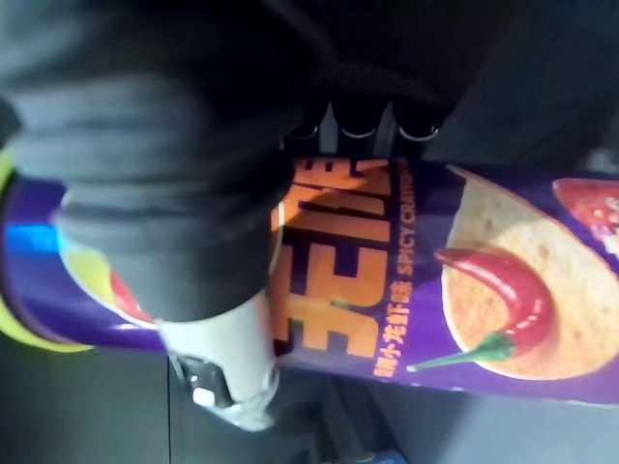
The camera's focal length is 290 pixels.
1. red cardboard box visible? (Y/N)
N
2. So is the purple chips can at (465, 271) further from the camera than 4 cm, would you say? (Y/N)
Y
